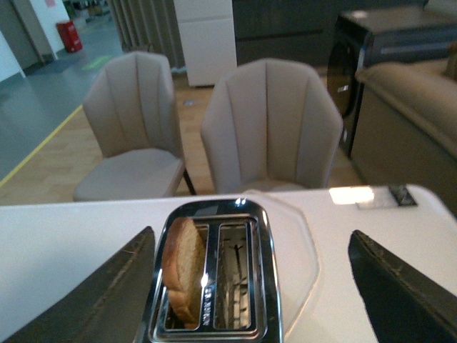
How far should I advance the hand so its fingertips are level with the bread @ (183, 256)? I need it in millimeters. 161 mm
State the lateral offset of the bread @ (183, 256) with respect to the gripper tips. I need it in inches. left: 2.4 in
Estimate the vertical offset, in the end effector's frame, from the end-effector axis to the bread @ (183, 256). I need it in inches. down: 7.0 in
